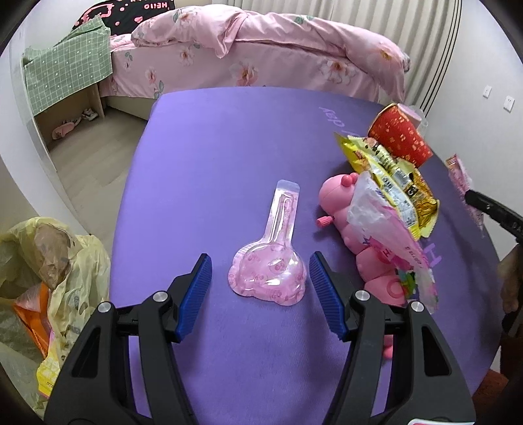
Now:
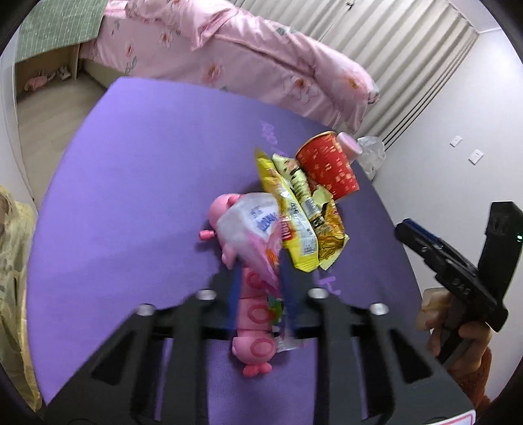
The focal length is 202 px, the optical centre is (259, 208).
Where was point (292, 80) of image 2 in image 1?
[328, 65]
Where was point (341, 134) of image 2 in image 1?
[398, 105]
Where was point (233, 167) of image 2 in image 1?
[318, 154]
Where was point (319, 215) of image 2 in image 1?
[412, 183]
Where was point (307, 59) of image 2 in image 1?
[334, 42]
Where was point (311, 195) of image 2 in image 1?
[397, 166]
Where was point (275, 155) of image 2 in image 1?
[349, 136]
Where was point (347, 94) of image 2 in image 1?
[384, 66]
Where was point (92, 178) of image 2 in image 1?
[172, 189]
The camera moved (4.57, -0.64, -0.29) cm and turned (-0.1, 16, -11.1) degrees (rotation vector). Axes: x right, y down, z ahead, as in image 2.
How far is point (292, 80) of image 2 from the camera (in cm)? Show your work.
In image 1: (328, 65)
Lens distortion: too large to triangulate
Estimated depth ~ 48.5 cm
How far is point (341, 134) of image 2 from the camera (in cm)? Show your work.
In image 1: (398, 105)
Lens distortion: too large to triangulate
Estimated depth ~ 29.0 cm
